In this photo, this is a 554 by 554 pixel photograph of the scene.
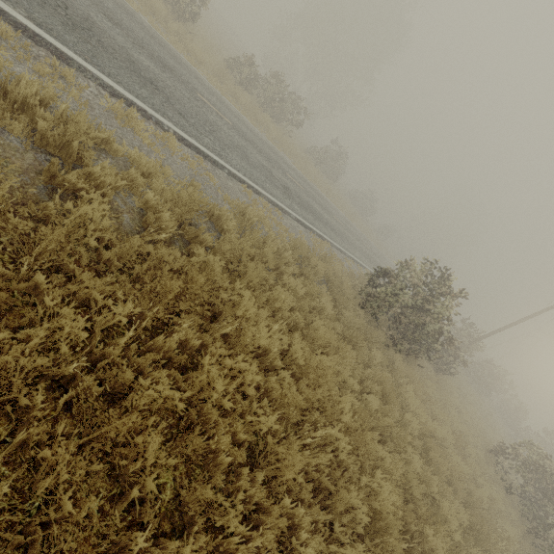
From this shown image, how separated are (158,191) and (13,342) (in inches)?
141

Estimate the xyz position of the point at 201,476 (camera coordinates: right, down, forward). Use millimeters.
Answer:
(-762, 2019, 3024)

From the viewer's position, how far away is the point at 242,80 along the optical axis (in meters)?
20.1

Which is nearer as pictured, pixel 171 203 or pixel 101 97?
pixel 171 203

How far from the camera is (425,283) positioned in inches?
476

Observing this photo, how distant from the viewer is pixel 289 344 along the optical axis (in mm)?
6095

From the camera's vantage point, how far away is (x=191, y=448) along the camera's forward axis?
9.34ft

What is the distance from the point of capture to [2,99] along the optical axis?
12.7ft

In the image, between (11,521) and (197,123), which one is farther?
(197,123)

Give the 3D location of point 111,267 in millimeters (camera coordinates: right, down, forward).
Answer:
(-2102, -115, 3881)

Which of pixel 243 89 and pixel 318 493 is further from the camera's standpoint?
pixel 243 89

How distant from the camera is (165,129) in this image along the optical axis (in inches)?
287

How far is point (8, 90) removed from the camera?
381 centimetres

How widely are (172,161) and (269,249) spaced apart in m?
2.83

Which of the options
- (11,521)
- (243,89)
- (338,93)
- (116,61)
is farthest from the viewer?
(338,93)

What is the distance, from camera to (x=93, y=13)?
7.42 meters

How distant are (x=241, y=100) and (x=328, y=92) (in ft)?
103

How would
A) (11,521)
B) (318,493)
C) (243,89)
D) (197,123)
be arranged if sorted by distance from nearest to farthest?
(11,521) < (318,493) < (197,123) < (243,89)

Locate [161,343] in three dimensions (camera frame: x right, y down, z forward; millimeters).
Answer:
(-1341, 775, 3520)

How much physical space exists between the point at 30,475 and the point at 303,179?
18726 millimetres

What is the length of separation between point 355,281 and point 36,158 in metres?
11.8

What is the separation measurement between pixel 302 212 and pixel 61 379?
11.7 meters
